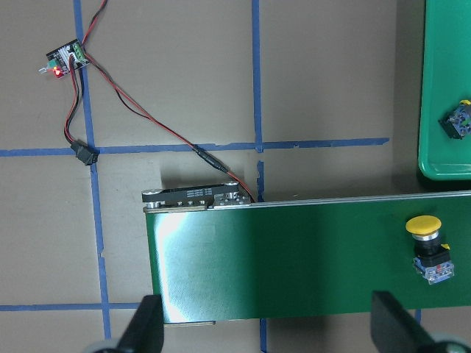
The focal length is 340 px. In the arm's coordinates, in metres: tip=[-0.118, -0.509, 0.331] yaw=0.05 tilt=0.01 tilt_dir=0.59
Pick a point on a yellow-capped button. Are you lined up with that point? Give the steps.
Yellow-capped button: at (422, 224)
Where the gripper would land: (246, 197)
Offset right in the image ≈ 0.215 m
Offset up in the image ≈ -0.033 m
Image right, in the arm's axes = (cos(yaw), sin(yaw)) = (cos(0.05), sin(0.05)) = (0.999, 0.050)
Image up, in the arm's axes = (-sin(yaw), cos(yaw)) = (-0.050, 0.999)
Move = offset right · image right + offset up · image up = 0.215 · (0.999, 0.050) + (-0.033) · (-0.050, 0.999) = (0.216, -0.022) m
Target = tip + move = (-0.118, -0.509) + (0.216, -0.022) = (0.098, -0.531) m
Distance to move = √(0.216² + (-0.022)²) = 0.217 m
Lined up (within 0.02 m)? 0.217 ≥ 0.02, so no
